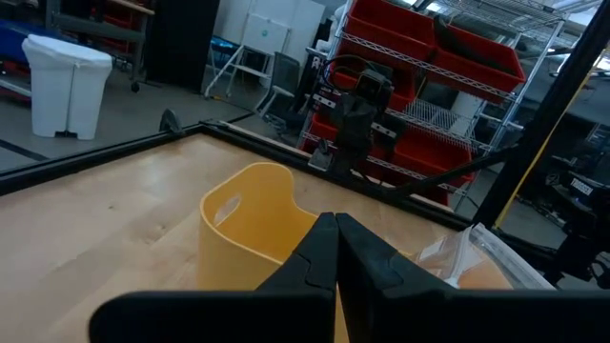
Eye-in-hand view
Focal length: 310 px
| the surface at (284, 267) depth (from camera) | 7 centimeters |
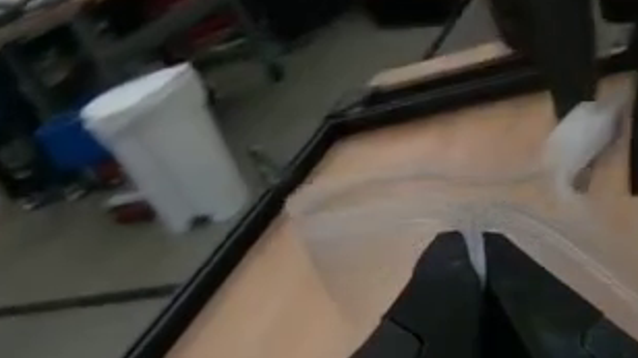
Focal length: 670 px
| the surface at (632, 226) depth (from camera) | 41 centimeters |
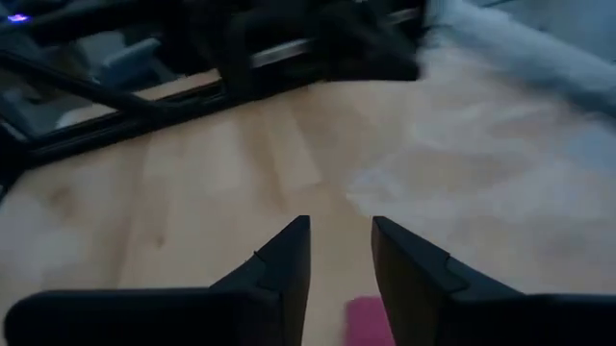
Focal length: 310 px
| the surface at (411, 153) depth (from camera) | 35 centimeters |
